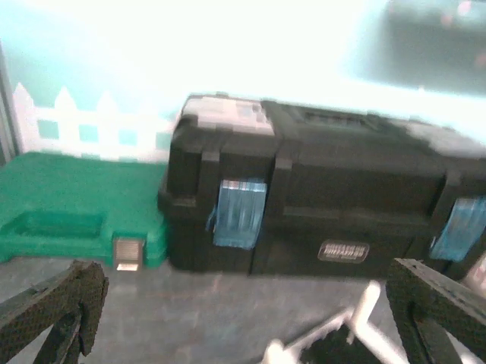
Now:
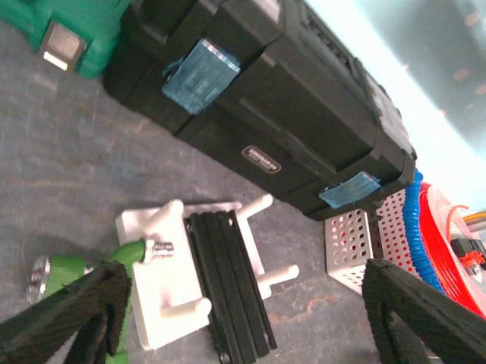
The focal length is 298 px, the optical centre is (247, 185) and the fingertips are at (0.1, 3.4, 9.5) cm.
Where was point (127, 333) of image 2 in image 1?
out of view
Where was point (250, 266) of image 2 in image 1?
out of view
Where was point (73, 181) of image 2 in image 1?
out of view
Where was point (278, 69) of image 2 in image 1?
[297, 167]
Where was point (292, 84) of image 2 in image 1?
[318, 170]
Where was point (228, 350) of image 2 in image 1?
out of view
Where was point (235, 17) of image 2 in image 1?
[237, 152]
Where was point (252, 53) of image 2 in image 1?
[267, 167]
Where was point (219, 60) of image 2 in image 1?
[243, 191]
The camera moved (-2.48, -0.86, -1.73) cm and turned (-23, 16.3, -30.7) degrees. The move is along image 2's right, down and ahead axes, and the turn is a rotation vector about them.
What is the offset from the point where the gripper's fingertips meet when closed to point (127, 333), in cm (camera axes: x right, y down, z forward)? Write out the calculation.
Match in image 1: out of view, so can't triangulate
Estimated depth ≈ 24.4 cm
Right of the camera ≈ -10.0 cm
Down from the camera ≈ 12.3 cm
Offset = (right, down, depth) − fingertips = (-10.0, 12.3, 24.4) − (0.1, 3.4, 9.5) = (-10.1, 8.9, 14.9) cm
Would the fingertips close on that exact spot? no
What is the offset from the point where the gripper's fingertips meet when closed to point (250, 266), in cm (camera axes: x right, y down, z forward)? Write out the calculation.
Match in image 1: out of view, so can't triangulate
Estimated depth ≈ 32.4 cm
Right of the camera = (x − centre x) × depth ÷ focal length = (250 − 247) × 32.4 ÷ 298 = 0.3 cm
Down from the camera = (y − centre y) × depth ÷ focal length = (266 − 185) × 32.4 ÷ 298 = 8.8 cm
Offset = (right, down, depth) − fingertips = (0.3, 8.8, 32.4) − (0.1, 3.4, 9.5) = (0.2, 5.4, 22.9) cm
Would the fingertips close on that exact spot? no
